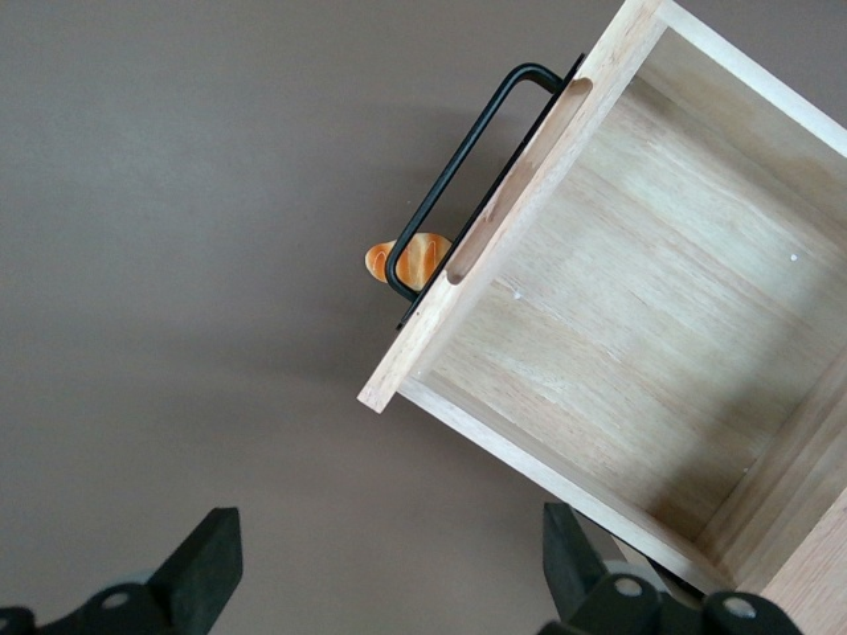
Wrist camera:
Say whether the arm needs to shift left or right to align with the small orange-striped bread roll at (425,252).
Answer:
right
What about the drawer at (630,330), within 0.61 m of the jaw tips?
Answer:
Yes
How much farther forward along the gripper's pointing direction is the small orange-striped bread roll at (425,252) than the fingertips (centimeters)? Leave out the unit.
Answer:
40
